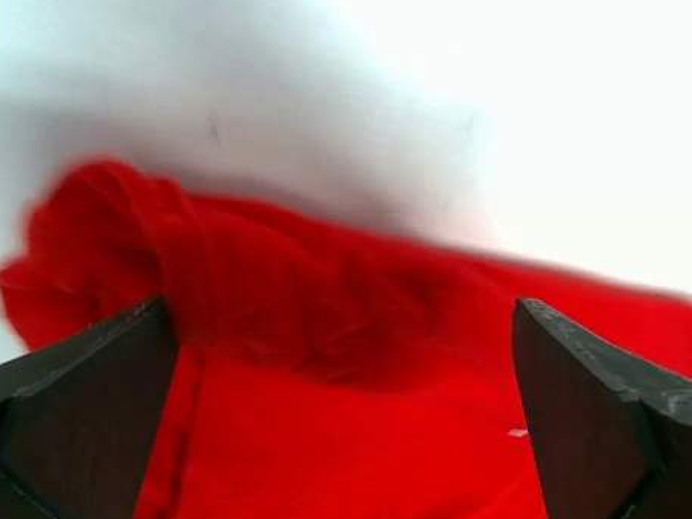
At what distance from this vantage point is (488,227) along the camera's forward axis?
0.678ft

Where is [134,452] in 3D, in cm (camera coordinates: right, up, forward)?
(-4.4, -4.0, 12.5)

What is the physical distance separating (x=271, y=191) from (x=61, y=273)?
65 millimetres

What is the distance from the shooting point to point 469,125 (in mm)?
184

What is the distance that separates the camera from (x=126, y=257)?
0.573 ft

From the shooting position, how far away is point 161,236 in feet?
0.513

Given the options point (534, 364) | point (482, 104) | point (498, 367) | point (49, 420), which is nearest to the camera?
point (49, 420)

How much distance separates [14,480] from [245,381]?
0.424 feet

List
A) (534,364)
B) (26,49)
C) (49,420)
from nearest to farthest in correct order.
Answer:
1. (49,420)
2. (534,364)
3. (26,49)

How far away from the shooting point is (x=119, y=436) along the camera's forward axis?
0.385 ft

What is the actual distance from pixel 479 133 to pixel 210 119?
3.24 inches

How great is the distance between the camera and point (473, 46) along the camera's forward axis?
0.560 feet

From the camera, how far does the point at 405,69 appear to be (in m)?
0.171

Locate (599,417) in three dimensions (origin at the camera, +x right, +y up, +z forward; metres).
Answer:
(0.040, -0.025, 0.093)

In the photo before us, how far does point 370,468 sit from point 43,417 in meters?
0.169

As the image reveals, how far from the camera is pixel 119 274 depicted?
0.174 m

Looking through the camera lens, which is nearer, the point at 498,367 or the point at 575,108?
the point at 575,108

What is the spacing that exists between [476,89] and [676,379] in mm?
112

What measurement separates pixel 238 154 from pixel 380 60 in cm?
5.0

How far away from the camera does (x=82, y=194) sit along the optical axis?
0.168 meters

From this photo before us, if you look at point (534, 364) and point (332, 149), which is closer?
point (534, 364)

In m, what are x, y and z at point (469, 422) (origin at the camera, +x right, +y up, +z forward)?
(0.049, -0.065, 0.238)

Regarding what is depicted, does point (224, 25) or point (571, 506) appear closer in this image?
point (571, 506)
